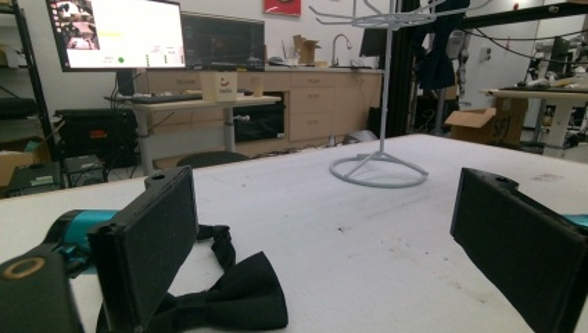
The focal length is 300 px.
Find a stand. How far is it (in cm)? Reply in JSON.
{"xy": [393, 20], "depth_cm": 37.8}
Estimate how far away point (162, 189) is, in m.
0.078
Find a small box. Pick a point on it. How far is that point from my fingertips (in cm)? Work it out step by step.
Where the fingertips would meet: pixel (320, 186), depth: about 11.4 cm
Small box: pixel (217, 81), depth: about 146.4 cm
Ahead = object depth - fingertip depth = 146.4 - 11.4 = 135.0 cm
Right of the fingertips: about -38.6 cm
Down from the fingertips: about -42.3 cm
Distance = sqrt(ahead^2 + right^2 + down^2) = sqrt(135.0^2 + (-38.6)^2 + (-42.3)^2) = 146.6 cm
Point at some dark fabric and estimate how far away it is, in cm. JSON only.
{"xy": [433, 67], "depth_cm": 39.3}
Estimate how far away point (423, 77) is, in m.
0.403
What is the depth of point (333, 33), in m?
3.289
